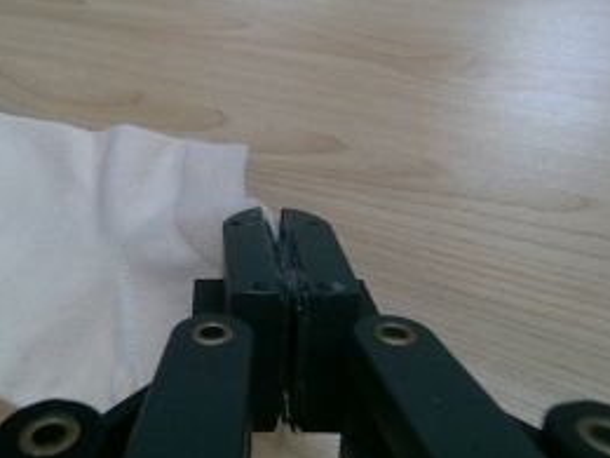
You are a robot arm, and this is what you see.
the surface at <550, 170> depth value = 7.4 inches
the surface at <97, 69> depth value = 9.0 inches
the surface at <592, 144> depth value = 7.7 inches
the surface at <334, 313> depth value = 3.1 inches
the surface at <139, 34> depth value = 9.6 inches
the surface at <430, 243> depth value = 6.8 inches
